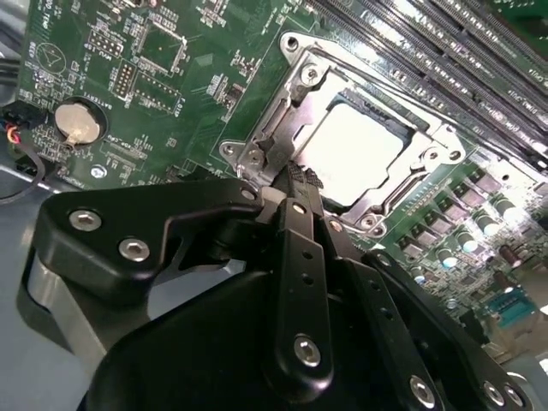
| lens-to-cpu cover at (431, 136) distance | 6.2 inches |
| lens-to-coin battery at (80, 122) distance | 6.0 inches |
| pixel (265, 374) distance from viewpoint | 2.4 inches |
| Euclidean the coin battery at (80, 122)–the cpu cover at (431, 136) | 6.3 inches |
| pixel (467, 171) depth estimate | 6.6 inches |
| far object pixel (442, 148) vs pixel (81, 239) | pixel (442, 148) |
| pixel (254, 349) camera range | 2.6 inches |
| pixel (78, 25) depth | 5.4 inches |
